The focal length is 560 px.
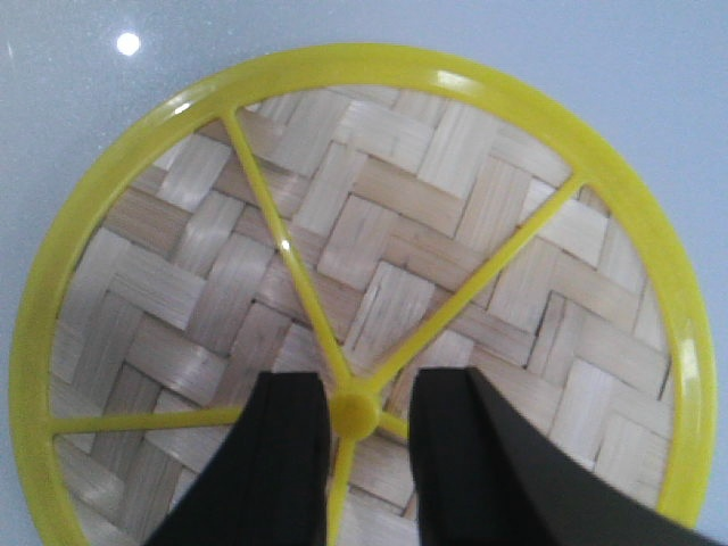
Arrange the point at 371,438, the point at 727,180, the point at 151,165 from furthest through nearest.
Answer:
the point at 727,180, the point at 151,165, the point at 371,438

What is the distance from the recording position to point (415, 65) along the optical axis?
7.11 inches

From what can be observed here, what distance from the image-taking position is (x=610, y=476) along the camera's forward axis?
168 mm

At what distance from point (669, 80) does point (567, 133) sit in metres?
0.056

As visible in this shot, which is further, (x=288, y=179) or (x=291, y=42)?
(x=291, y=42)

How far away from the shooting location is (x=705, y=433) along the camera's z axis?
175 millimetres

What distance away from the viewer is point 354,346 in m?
0.157

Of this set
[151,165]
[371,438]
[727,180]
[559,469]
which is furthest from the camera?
[727,180]

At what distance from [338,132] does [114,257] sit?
80 millimetres

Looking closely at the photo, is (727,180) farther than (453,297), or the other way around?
(727,180)

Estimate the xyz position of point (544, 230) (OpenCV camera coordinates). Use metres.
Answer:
(0.056, -0.009, 0.171)

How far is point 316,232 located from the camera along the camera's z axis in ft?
0.546

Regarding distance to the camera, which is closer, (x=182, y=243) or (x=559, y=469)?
(x=559, y=469)

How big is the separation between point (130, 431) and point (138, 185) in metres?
0.075

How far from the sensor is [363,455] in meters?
0.157

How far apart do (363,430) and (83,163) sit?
0.455 feet

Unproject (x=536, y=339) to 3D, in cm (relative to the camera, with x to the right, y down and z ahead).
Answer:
(5.2, 2.3, 16.5)

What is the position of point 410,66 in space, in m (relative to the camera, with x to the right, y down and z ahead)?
(0.016, -0.062, 0.180)

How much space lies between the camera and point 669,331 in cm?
17.5

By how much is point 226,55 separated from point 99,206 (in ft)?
0.233

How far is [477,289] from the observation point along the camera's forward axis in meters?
0.164

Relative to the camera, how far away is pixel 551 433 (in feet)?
0.534

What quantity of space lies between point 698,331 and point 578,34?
11.0cm
